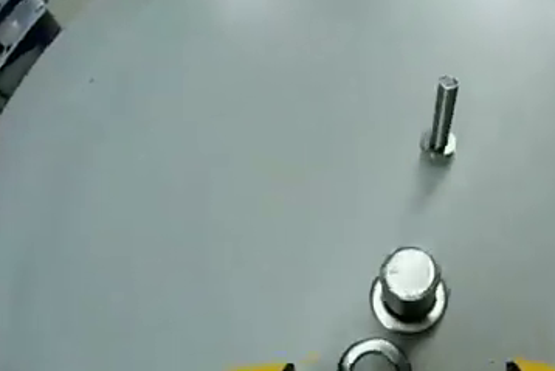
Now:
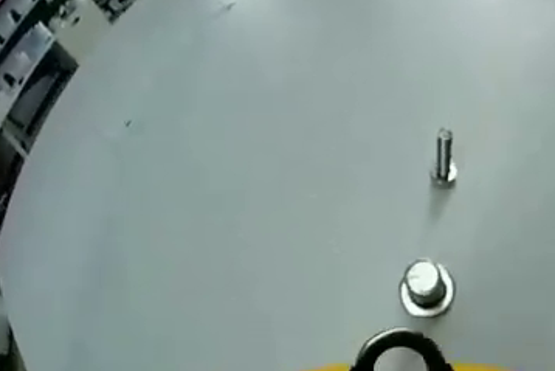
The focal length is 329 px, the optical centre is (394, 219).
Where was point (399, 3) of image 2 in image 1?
out of view
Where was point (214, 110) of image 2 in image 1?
[180, 69]
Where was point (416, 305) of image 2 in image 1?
[393, 315]
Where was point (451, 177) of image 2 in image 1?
[448, 151]
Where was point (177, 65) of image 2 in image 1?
[153, 27]
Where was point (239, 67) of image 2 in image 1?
[215, 27]
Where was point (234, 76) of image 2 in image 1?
[208, 36]
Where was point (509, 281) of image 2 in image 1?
[517, 285]
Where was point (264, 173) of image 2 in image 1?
[220, 135]
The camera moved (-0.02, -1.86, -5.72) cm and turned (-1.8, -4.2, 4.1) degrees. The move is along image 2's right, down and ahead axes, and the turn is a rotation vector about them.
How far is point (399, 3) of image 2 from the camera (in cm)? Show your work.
Same point in image 1: out of view, so can't triangulate
Depth ~ 34.2 cm
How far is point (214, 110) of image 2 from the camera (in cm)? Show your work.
Same point in image 1: (180, 69)
Lens distortion: too large to triangulate
Depth ~ 31.8 cm
